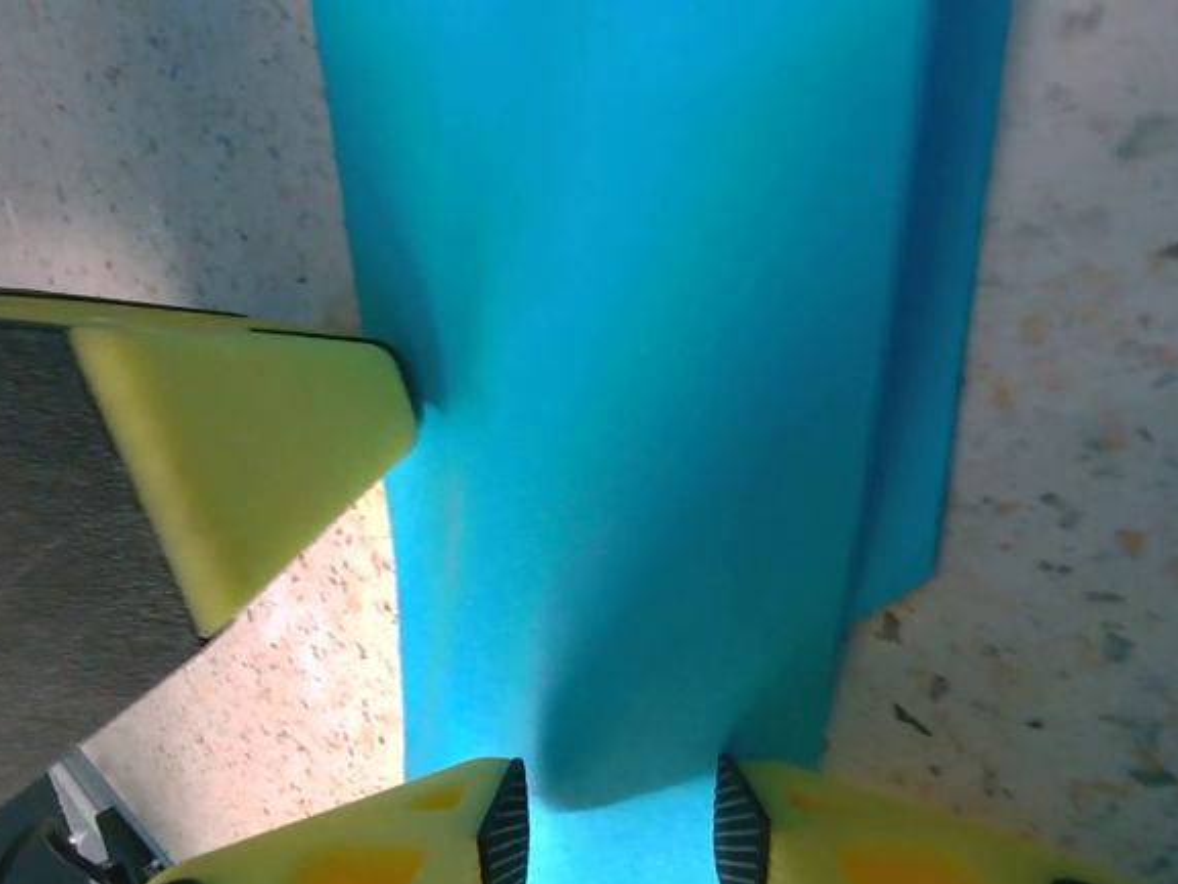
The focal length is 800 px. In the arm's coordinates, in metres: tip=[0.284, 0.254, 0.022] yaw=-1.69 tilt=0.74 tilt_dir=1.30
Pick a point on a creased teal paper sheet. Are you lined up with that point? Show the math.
Creased teal paper sheet: at (628, 213)
Spot straight below the gripper: (684, 749)
Gap right in the picture ≈ -0.009 m
Gap up in the picture ≈ 0.063 m
Picture right, in the arm's axes = (cos(yaw), sin(yaw)) = (cos(-1.69), sin(-1.69)) = (-0.119, -0.993)
Picture up, in the arm's axes = (-sin(yaw), cos(yaw)) = (0.993, -0.119)
Move = gap right × picture right + gap up × picture up = -0.009 × (-0.119, -0.993) + 0.063 × (0.993, -0.119) = (0.064, 0.001) m
Goal = tip + move = (0.284, 0.254) + (0.064, 0.001) = (0.348, 0.255) m
Length of the move = √(0.064² + 0.001²) = 0.064 m
Lined up (within 0.02 m)? 0.064 ≥ 0.02, so no
